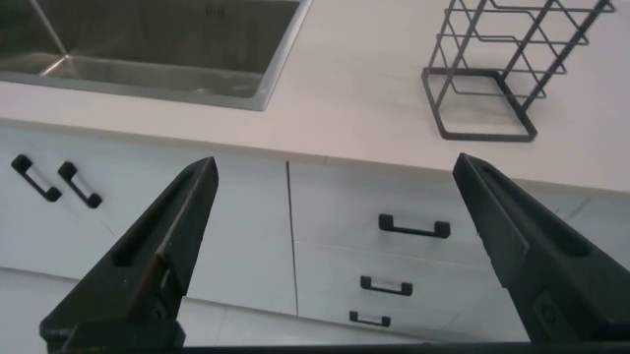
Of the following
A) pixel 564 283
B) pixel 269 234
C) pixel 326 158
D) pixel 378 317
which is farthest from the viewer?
pixel 378 317

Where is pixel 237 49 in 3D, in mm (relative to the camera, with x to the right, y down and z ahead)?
(-166, -289, 715)

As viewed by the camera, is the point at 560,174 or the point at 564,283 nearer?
the point at 564,283

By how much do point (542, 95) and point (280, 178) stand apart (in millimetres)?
421

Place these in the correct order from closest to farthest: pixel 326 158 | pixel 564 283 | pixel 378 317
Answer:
pixel 564 283 → pixel 326 158 → pixel 378 317

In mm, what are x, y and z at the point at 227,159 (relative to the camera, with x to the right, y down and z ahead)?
(-106, -25, 402)

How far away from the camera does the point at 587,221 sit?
408 mm

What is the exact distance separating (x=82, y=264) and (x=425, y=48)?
0.920 meters

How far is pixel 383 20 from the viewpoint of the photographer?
0.616 m

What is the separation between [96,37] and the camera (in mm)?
741

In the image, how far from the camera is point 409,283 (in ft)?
2.047

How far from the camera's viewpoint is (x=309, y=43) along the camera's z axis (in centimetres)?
55.4

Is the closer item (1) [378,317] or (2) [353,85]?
(2) [353,85]

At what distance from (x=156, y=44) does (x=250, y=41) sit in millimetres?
224

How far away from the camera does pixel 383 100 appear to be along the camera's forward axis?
1.508ft

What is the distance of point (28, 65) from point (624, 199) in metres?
1.070

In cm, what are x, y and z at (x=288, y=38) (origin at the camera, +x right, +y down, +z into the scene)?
(-4.1, -24.5, 56.0)

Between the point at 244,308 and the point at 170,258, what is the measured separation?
994 mm

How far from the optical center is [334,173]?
1.297ft

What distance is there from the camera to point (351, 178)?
0.396m

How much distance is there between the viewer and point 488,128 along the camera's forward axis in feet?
1.400

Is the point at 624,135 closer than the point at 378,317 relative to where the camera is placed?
Yes

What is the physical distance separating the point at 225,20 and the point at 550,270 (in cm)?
74.8
